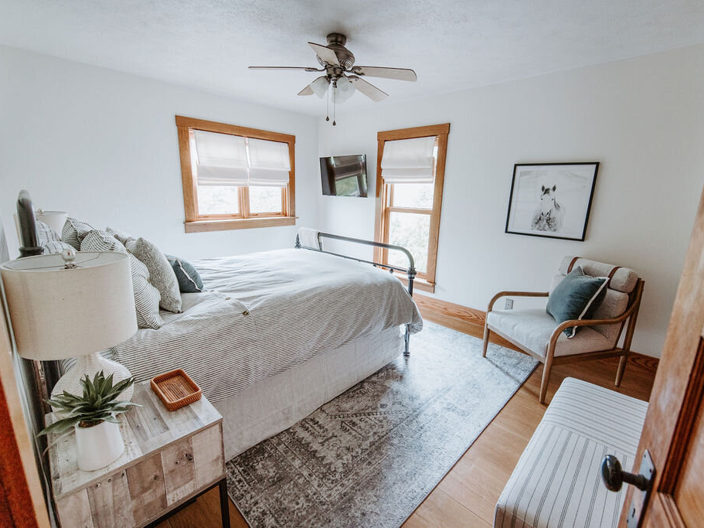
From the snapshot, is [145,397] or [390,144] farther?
[390,144]

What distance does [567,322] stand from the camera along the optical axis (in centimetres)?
216

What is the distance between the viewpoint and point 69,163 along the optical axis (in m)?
2.97

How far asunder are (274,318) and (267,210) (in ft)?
10.3

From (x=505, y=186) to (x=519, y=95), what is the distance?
851 millimetres

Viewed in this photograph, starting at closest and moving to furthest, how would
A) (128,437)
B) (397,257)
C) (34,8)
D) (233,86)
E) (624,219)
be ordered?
(128,437)
(34,8)
(624,219)
(233,86)
(397,257)

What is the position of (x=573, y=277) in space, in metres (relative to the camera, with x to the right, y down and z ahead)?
(1.76, 0.11, 2.47)

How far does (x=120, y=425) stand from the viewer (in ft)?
3.61

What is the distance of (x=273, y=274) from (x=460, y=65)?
7.78ft

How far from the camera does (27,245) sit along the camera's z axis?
3.50 feet

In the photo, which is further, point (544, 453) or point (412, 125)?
point (412, 125)

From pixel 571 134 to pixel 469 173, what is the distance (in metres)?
0.96

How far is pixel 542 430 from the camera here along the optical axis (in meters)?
1.35

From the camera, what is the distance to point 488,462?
1.75m

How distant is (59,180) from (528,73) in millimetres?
4343

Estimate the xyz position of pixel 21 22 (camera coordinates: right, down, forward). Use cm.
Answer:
(-224, -164, 222)

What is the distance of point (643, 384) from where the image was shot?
7.97 ft

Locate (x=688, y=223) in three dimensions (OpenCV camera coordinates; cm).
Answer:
(251, -31, 229)

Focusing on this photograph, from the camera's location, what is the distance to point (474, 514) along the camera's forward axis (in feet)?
4.80

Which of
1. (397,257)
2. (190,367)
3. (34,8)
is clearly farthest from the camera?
(397,257)

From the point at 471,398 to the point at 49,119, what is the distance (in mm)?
4170

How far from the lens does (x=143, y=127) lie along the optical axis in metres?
3.33

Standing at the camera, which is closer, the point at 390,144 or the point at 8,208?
the point at 8,208
